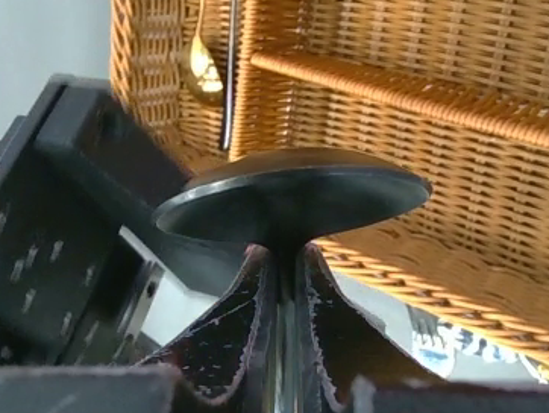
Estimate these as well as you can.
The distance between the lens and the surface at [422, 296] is 31cm.
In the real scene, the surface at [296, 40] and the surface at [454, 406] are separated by 36cm, point to point.
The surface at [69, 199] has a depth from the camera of 16cm.
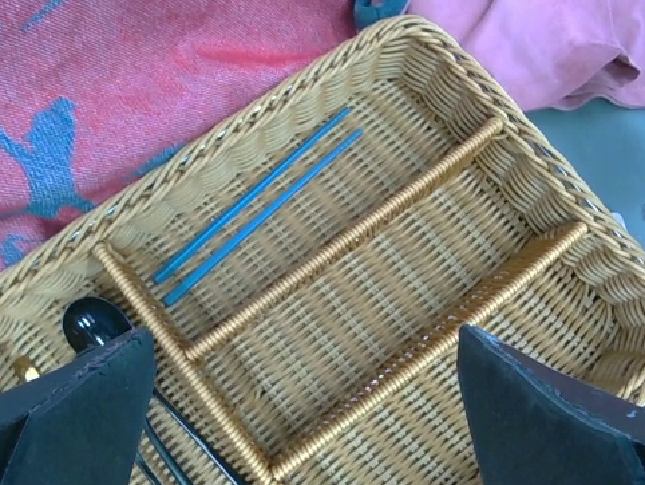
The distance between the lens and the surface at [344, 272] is 37cm.
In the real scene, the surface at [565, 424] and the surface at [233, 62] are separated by 30cm, point to point.
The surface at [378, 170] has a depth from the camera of 39cm.
